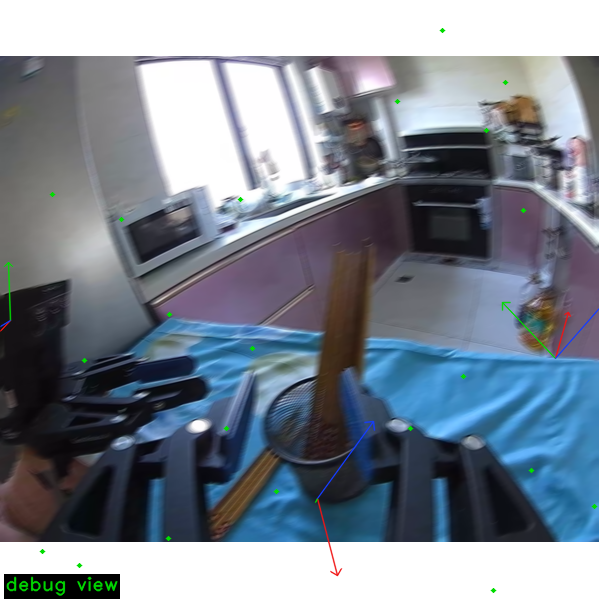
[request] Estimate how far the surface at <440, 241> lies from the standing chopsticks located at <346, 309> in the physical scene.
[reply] ~7.6 feet
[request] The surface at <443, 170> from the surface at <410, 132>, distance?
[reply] ~1.7 feet
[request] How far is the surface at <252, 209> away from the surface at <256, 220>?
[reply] ~1.0 feet
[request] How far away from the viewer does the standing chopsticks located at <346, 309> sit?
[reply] ~0.7 feet
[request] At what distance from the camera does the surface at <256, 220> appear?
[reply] ~4.4 feet
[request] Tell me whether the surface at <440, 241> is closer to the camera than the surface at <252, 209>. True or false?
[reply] false
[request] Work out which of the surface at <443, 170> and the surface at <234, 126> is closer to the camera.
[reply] the surface at <234, 126>
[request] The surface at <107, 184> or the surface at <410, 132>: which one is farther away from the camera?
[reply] the surface at <410, 132>
